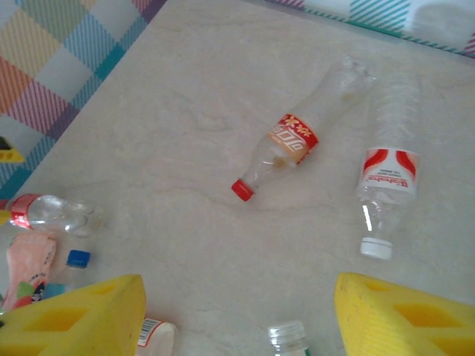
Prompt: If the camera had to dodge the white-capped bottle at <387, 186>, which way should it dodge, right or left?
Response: Left.

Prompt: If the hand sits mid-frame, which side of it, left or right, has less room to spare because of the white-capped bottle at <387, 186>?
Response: Right.

